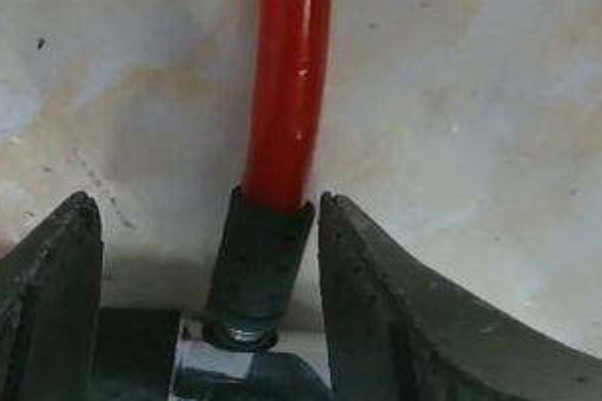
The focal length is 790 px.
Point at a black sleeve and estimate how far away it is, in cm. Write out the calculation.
Pixel: (264, 246)
Opposite edges: (243, 332), (271, 210)
Apparent size = sqrt((271 - 243)^2 + (332 - 210)^2) = 125 px
True size: about 2.5 cm
Depth = focal length * true size / apparent size = 790 * 2.5 / 125 = 15.8 cm
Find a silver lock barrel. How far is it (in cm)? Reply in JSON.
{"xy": [248, 387], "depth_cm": 15.2}
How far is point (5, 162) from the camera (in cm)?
16.0
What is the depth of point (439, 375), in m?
0.07
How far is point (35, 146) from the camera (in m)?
0.16
